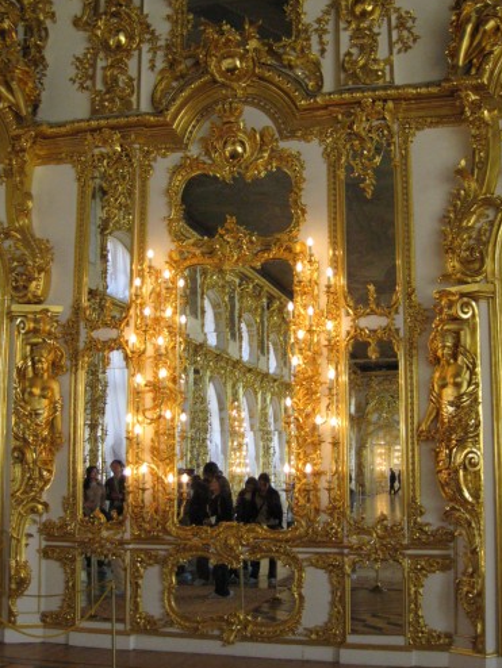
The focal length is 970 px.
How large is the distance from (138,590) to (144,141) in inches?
170

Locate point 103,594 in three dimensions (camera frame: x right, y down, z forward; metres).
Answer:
(-1.31, 2.32, 8.54)

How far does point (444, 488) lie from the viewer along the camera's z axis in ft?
27.0

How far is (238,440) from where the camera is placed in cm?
890

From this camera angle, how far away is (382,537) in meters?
8.39

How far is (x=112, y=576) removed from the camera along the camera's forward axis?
8936mm

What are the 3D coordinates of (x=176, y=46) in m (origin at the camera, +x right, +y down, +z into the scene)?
(-0.73, -2.83, 9.54)

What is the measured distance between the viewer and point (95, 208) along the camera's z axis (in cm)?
953

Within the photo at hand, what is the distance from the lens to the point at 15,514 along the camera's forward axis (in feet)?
30.0

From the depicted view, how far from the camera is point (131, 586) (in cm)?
895

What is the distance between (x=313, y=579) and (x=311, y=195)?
11.5 ft

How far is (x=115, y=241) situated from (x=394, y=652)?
15.1 ft

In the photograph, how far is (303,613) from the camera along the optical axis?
28.0 feet

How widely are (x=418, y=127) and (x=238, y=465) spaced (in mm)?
3508

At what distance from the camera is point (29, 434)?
9219 mm

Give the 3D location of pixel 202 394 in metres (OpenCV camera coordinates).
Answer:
(-0.46, 0.57, 9.13)

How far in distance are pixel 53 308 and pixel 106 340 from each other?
60cm

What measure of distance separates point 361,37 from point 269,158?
142 centimetres
